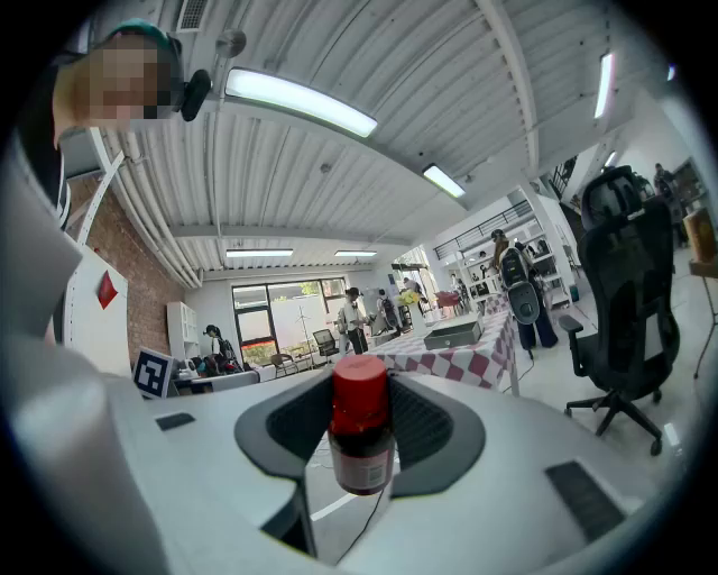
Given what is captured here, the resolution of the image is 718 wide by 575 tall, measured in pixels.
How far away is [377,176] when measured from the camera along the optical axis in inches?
92.12

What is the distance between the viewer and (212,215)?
1983mm

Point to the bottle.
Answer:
[362,439]

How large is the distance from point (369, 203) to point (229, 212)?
7.787 ft

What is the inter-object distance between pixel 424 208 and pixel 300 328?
14.815 feet

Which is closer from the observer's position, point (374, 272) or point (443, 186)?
point (443, 186)

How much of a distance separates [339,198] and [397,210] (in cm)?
139.1

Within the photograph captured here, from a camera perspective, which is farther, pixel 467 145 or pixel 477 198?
pixel 477 198

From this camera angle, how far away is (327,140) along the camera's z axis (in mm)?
1562

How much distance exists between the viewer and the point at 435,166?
1841 millimetres

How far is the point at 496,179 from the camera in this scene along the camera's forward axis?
2.74m

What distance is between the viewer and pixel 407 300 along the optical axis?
4.129ft

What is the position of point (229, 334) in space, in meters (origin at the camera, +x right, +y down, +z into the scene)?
(-3.259, 1.274, 3.519)

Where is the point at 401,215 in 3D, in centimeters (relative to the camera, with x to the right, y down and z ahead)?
(92.8, -153.4, 359.8)

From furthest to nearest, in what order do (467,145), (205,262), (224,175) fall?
(205,262) > (467,145) > (224,175)

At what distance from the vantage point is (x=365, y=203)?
2.94m

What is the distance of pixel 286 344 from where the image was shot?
4.33 meters

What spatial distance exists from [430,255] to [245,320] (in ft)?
21.24
